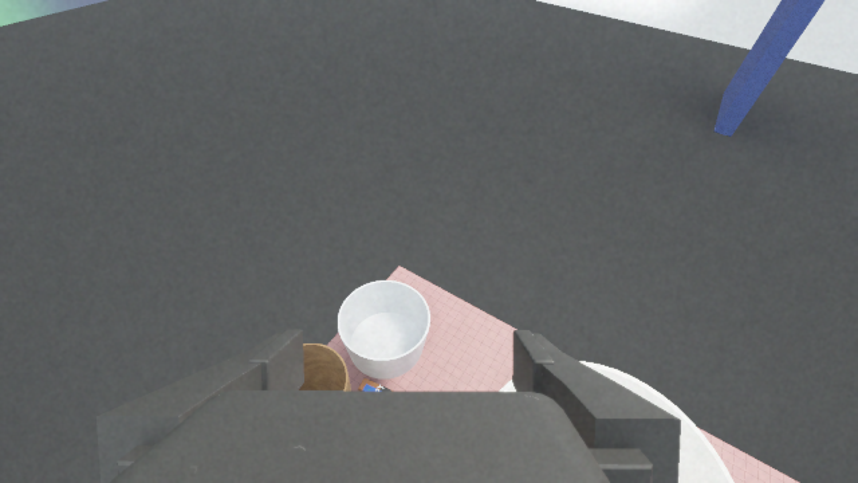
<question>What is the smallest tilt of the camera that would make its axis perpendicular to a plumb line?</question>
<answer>47 deg</answer>
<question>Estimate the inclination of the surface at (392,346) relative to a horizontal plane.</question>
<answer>0 deg</answer>
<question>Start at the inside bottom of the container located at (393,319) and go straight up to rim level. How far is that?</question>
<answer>0.060 meters</answer>
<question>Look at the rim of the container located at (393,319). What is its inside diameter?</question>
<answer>0.102 meters</answer>
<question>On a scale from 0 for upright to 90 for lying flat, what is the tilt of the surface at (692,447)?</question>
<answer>32 deg</answer>
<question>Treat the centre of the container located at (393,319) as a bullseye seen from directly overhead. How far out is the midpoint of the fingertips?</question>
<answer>0.180 meters</answer>
